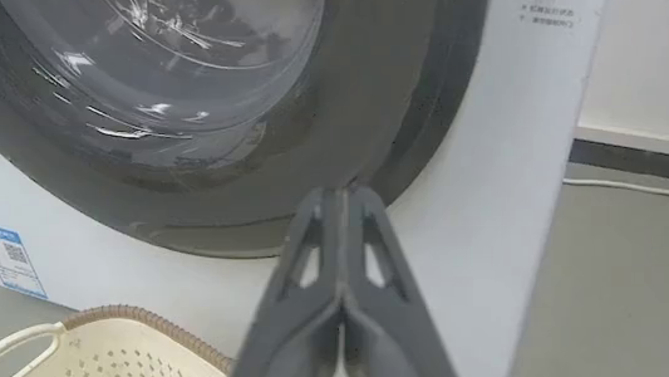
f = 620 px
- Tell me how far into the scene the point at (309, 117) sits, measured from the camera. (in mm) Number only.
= 390
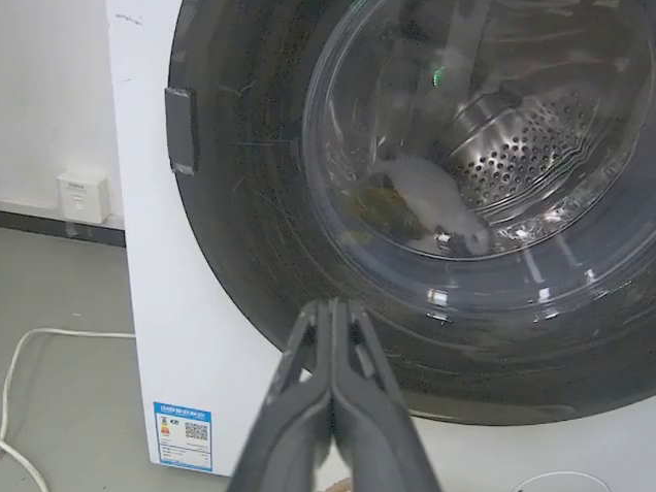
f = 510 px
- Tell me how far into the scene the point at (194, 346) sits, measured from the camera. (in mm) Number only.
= 520
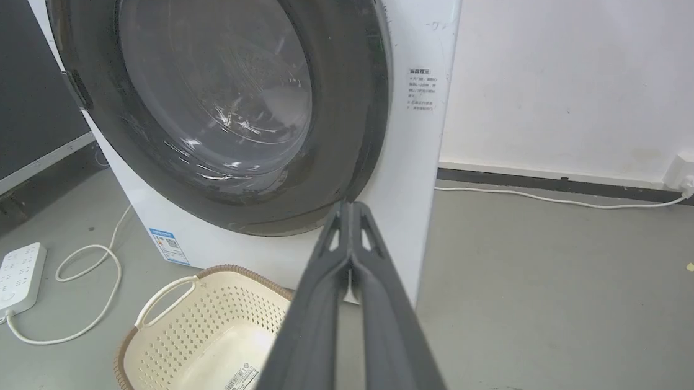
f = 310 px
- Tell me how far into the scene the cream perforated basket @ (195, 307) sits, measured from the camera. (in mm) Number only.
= 550
